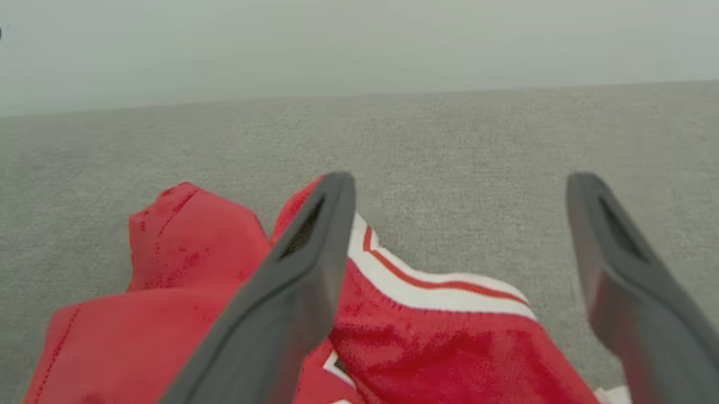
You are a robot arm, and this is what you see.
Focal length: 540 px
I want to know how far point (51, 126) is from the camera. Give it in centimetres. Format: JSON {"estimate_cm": 53}
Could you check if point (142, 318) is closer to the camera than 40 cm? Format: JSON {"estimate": true}
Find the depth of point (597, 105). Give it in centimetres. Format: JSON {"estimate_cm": 39}
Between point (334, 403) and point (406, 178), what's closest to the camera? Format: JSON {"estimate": "point (334, 403)"}
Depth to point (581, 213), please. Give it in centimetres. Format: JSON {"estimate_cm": 9}
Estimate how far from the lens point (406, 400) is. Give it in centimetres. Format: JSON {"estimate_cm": 18}
